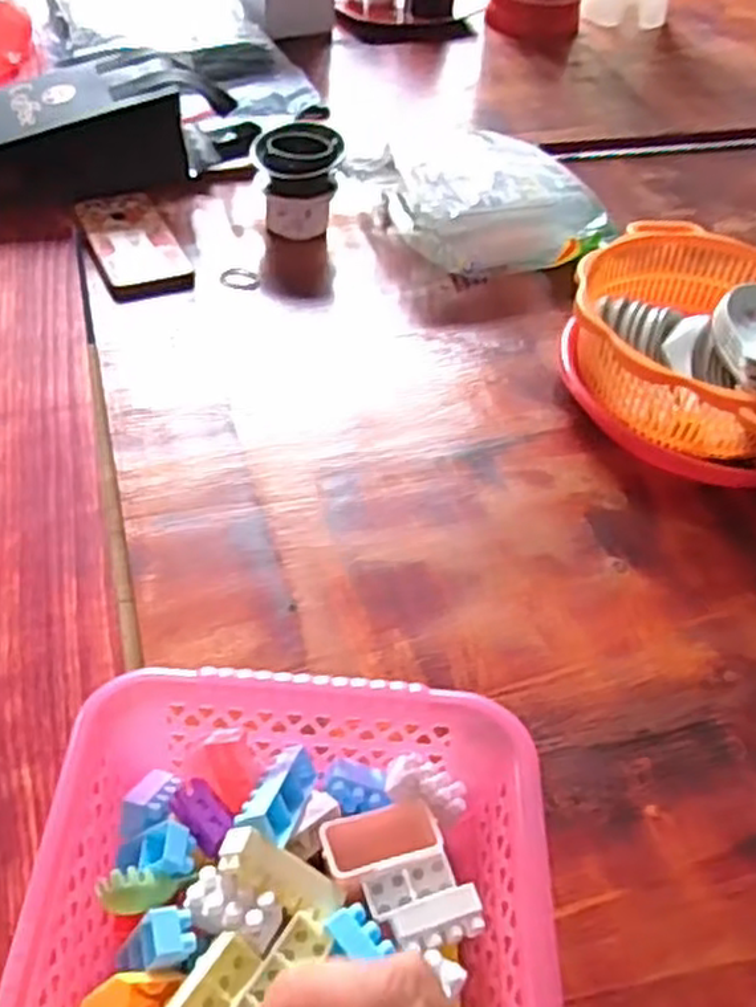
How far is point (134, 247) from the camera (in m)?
0.83
